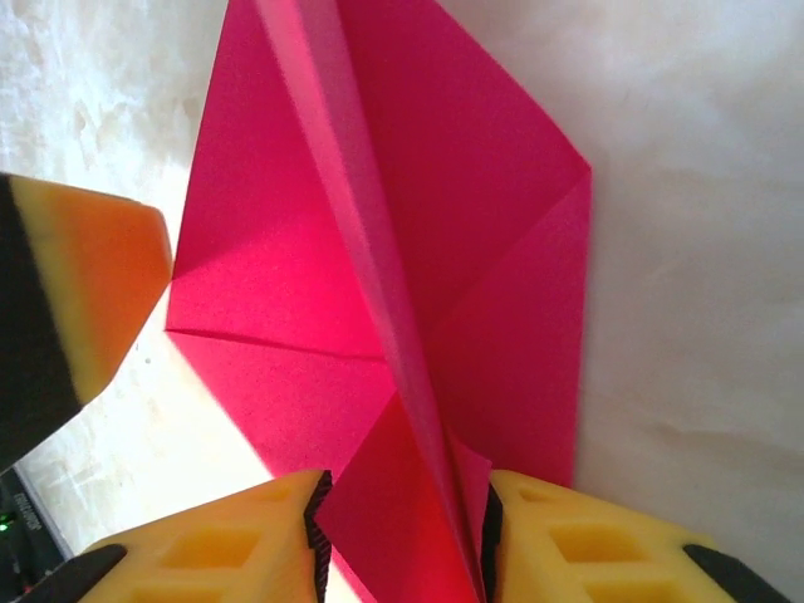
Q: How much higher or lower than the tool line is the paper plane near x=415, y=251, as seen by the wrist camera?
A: The paper plane near x=415, y=251 is 1.6 inches up.
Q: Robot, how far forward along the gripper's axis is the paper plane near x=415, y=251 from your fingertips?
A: The paper plane near x=415, y=251 is 0.9 inches ahead.
